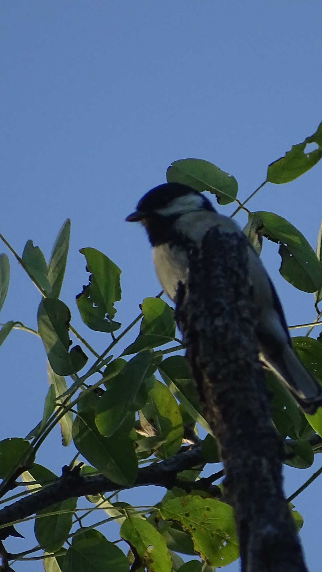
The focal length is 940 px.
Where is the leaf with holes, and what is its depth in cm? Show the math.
Position in the image: (293, 252)
Edge pixels: (262, 210), (316, 290)
Apparent size = sqrt((316 - 262)^2 + (290 - 210)^2) = 97 px
Physical size ≈ 4.4 cm
Distance = focal length * physical size / apparent size = 940 * 4.4 / 97 = 42.6 cm
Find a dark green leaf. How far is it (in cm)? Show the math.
Position in the image: (121, 394)
Edge pixels: (100, 432), (145, 352)
Apparent size = sqrt((145 - 100)^2 + (432 - 352)^2) = 92 px
Physical size ≈ 3.6 cm
Distance = focal length * physical size / apparent size = 940 * 3.6 / 92 = 36.8 cm
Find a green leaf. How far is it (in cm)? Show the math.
Position in the image: (99, 292)
Edge pixels: (98, 250), (100, 331)
Apparent size = sqrt((100 - 98)^2 + (331 - 250)^2) = 81 px
Physical size ≈ 3.6 cm
Distance = focal length * physical size / apparent size = 940 * 3.6 / 81 = 41.8 cm
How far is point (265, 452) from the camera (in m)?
0.279
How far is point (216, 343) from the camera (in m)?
0.314
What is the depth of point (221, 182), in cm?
43.2
